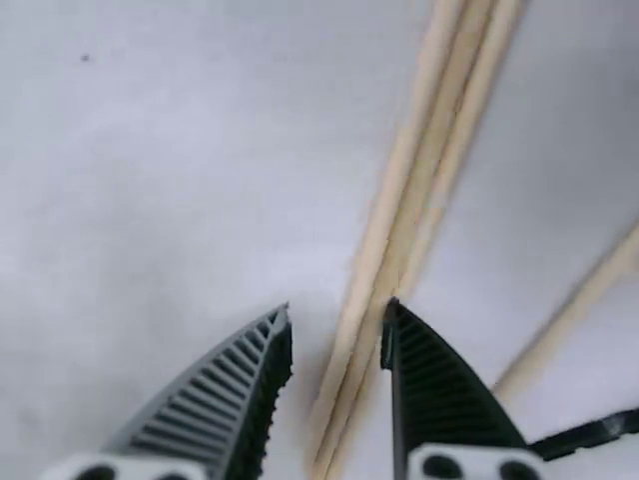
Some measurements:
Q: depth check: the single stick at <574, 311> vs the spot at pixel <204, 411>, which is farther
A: single stick at <574, 311>
